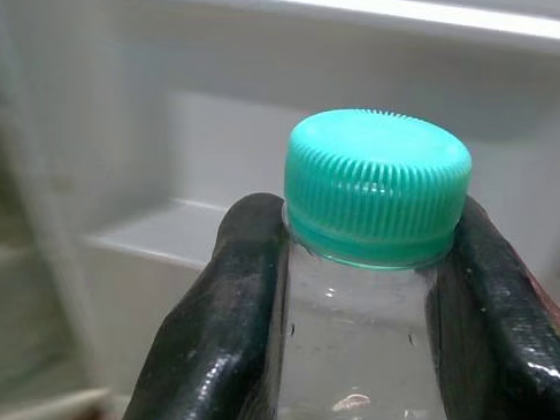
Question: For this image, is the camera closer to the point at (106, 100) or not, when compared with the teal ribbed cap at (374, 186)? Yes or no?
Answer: No.

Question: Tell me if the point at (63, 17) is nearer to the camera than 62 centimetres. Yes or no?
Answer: Yes.

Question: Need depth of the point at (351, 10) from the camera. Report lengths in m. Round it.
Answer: That's 0.23 metres.

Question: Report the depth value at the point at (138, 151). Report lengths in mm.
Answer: The camera is 381 millimetres from the point at (138, 151).

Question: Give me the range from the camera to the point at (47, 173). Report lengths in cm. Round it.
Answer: I'd estimate 35 centimetres.

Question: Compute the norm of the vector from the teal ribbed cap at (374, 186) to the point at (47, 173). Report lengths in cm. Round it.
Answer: They're about 34 centimetres apart.

